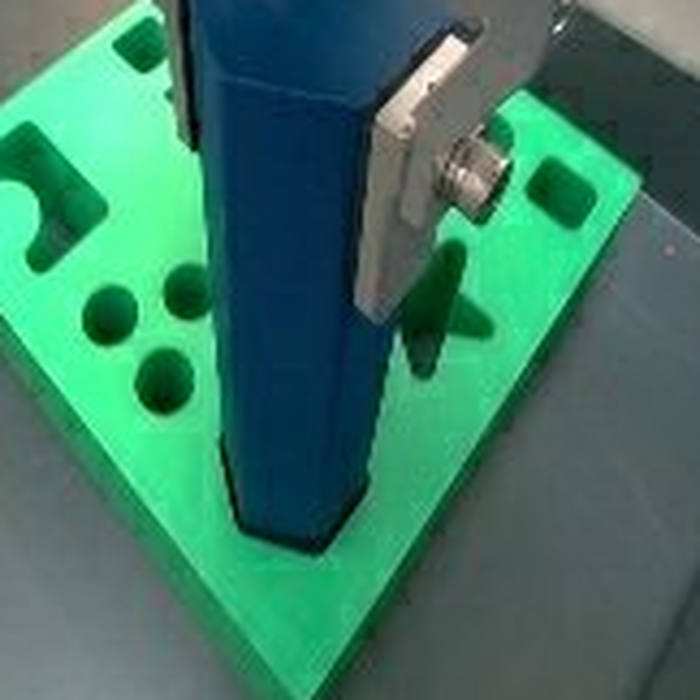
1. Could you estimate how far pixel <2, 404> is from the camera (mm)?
It's roughly 272 mm from the lens.
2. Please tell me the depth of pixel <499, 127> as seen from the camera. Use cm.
About 31.9 cm from the camera.
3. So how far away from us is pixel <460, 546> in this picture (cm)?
I'd estimate 27.9 cm.
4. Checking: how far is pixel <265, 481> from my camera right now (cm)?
Somewhere near 18.6 cm.
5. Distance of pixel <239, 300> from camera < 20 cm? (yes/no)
Yes.
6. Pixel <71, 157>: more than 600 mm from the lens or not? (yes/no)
No.
